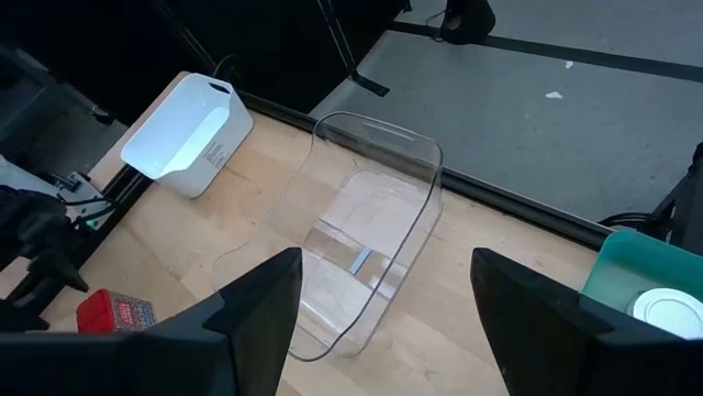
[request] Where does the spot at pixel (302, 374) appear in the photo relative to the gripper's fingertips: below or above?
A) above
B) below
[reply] B) below
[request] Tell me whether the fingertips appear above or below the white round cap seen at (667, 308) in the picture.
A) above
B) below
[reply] A) above
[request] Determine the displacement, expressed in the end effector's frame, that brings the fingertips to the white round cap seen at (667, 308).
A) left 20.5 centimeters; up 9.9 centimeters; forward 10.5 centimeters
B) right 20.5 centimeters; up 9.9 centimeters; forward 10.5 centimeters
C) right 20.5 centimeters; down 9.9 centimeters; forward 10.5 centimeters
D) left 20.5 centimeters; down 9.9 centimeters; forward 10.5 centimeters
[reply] C) right 20.5 centimeters; down 9.9 centimeters; forward 10.5 centimeters
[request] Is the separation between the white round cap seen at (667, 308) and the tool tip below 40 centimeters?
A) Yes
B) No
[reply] A) Yes
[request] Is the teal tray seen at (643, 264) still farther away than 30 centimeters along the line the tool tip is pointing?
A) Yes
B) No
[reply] B) No
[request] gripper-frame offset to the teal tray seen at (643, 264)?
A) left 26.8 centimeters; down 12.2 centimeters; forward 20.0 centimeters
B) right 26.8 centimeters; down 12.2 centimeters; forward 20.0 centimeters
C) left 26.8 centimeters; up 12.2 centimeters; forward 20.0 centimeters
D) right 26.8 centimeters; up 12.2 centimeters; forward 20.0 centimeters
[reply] B) right 26.8 centimeters; down 12.2 centimeters; forward 20.0 centimeters
